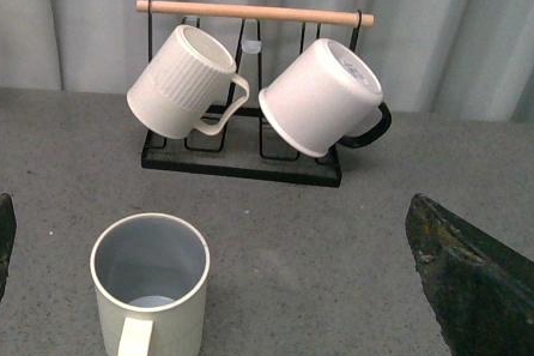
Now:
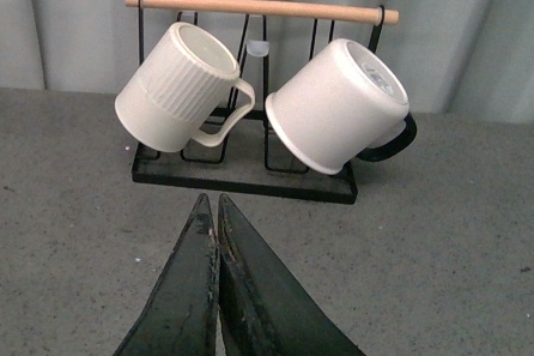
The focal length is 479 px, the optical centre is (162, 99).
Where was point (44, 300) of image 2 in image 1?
[65, 262]
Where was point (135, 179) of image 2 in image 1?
[144, 165]
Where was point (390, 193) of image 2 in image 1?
[372, 179]
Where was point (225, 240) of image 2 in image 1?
on the gripper
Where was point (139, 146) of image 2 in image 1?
[148, 136]
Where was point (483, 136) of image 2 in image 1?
[459, 131]
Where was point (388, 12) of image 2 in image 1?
[365, 16]
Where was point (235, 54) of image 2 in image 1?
[232, 53]
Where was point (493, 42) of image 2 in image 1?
[468, 47]
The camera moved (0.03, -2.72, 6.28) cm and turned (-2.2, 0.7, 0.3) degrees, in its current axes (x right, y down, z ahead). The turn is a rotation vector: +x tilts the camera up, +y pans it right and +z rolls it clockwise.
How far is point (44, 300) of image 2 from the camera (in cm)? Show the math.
Same point in image 1: (65, 262)
Lens distortion: small
Without the rotation = (65, 262) rotated by (2.2, -0.7, -0.3) degrees = (61, 243)
Parallax in y = 243 − 300 = -57 px
Pixels from centre = 243 − 99 = 144 px
Depth = (focal length × move down − pixels from centre × move ahead) ÷ parallax = (479 × (-2.72) − 144 × 6.28) ÷ (-57) = (-1302.88 − 904.32) ÷ (-57) = -2207.2 ÷ (-57) = 38.7 cm
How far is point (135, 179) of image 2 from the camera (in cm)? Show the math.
Same point in image 1: (144, 165)
Lens distortion: small
Without the rotation = (144, 165) rotated by (2.2, -0.7, -0.3) degrees = (139, 146)
Parallax in y = 146 − 179 = -33 px
Pixels from centre = 146 − 99 = 47 px
Depth = (focal length × move down − pixels from centre × move ahead) ÷ parallax = (479 × (-2.72) − 47 × 6.28) ÷ (-33) = (-1302.88 − 295.16) ÷ (-33) = -1598.04 ÷ (-33) = 48.4 cm
